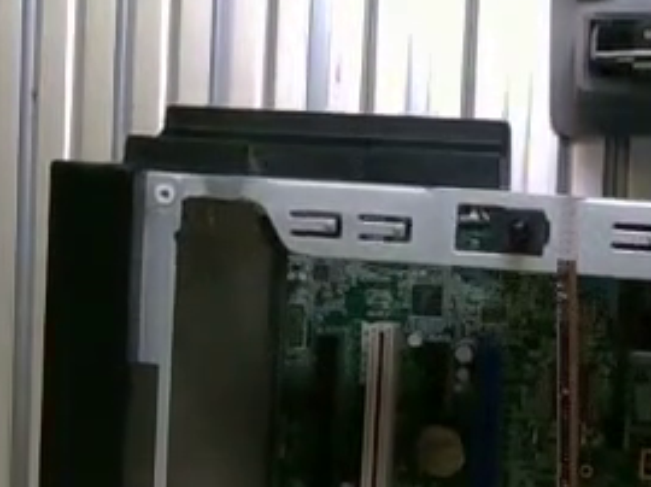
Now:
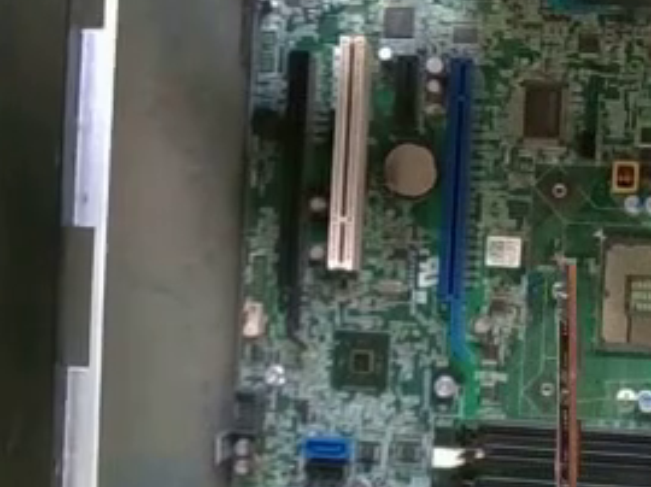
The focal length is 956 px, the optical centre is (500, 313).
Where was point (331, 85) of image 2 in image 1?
[360, 365]
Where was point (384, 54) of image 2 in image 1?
[414, 340]
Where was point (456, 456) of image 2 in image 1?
out of view
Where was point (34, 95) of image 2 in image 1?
out of view
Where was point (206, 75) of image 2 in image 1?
[237, 378]
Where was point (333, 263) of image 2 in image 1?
out of view
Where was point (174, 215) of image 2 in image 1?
out of view
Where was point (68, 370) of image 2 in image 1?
out of view
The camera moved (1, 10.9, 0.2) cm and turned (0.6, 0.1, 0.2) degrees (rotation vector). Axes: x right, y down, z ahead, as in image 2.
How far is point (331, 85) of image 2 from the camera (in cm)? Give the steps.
Match in image 1: (360, 365)
Lens distortion: small
Without the rotation = (360, 365) rotated by (-0.6, -0.1, -0.2) degrees = (358, 376)
Shift in y = 376 − 85 = 291 px
Pixels from centre = 376 − 313 = 63 px
Depth = (focal length × move down − pixels from centre × move ahead) / shift = (956 × 10.9 − 63 × 0.2) / 291 = (10420.4 − 12.6) / 291 = 10407.8 / 291 = 35.8 cm
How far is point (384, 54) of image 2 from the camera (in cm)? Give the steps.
Match in image 1: (414, 340)
Lens distortion: small
Without the rotation = (414, 340) rotated by (-0.6, -0.1, -0.2) degrees = (412, 350)
Shift in y = 350 − 54 = 296 px
Pixels from centre = 350 − 313 = 37 px
Depth = (focal length × move down − pixels from centre × move ahead) / shift = (956 × 10.9 − 37 × 0.2) / 296 = (10420.4 − 7.4) / 296 = 10413 / 296 = 35.2 cm
